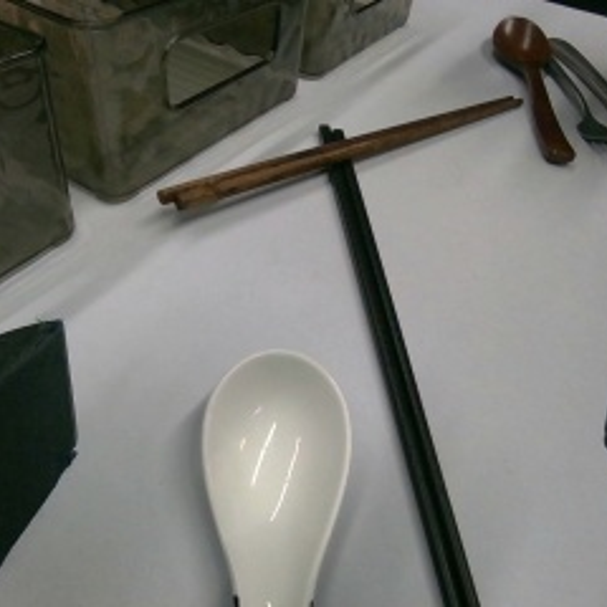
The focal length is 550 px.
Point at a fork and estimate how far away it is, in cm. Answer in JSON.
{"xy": [593, 132], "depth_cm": 33.0}
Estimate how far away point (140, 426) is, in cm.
17.0
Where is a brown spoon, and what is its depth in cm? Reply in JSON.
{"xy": [519, 44], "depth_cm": 38.2}
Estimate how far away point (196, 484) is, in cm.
16.0
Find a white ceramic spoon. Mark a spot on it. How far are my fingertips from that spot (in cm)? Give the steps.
Where the fingertips would meet: pixel (337, 340), depth: about 11.4 cm
White ceramic spoon: pixel (276, 421), depth: about 16.0 cm
Forward = object depth - fingertip depth = 16.0 - 11.4 = 4.6 cm
Right of the fingertips: about -1.4 cm
Down from the fingertips: about 2.7 cm
Distance = sqrt(forward^2 + right^2 + down^2) = sqrt(4.6^2 + (-1.4)^2 + 2.7^2) = 5.5 cm
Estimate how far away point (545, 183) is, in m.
0.292
